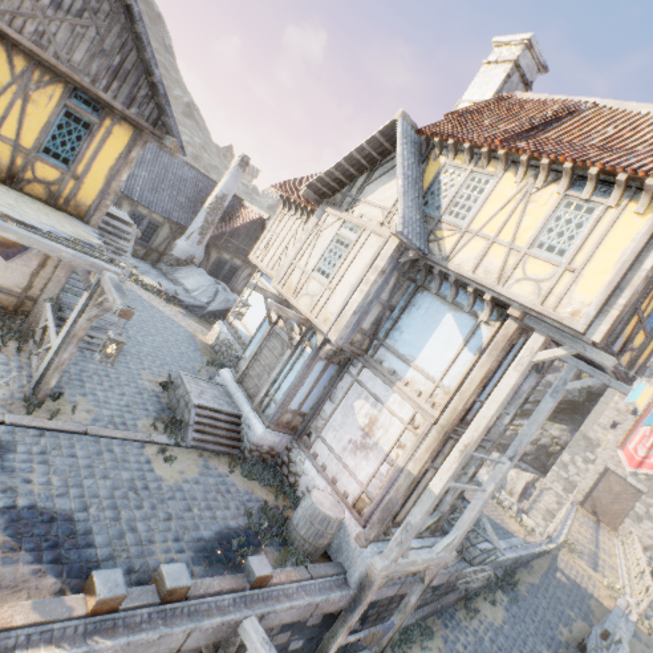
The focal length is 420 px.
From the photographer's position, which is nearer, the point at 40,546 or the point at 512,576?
the point at 40,546

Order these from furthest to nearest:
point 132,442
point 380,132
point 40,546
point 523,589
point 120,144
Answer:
point 523,589 → point 380,132 → point 120,144 → point 132,442 → point 40,546

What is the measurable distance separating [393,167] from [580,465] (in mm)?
35629

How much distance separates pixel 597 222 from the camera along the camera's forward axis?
26.0ft

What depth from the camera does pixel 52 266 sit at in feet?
36.1

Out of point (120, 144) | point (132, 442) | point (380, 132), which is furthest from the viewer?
point (380, 132)

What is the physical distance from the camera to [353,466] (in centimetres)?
1051

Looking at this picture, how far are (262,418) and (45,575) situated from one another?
6.17 metres

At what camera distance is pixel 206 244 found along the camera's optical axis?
24.2 meters

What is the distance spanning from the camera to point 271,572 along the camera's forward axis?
7.81 m

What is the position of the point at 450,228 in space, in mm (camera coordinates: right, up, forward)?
(2994, 2371, 10045)

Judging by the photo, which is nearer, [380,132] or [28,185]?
[28,185]

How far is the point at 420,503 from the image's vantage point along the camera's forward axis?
8.97m

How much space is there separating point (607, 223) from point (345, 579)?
900cm

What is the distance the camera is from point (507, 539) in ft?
58.0

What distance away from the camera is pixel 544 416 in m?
10.4

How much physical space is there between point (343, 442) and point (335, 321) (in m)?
3.06

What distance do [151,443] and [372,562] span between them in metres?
5.41

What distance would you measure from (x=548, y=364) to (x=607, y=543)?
25.9m

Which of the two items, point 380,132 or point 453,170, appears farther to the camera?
point 380,132

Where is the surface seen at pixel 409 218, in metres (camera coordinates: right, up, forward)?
(1.98, 2.60, 9.94)

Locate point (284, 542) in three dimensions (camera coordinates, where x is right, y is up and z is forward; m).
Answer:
(-0.89, -4.63, 9.47)

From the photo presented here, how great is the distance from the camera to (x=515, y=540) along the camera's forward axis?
18108 mm
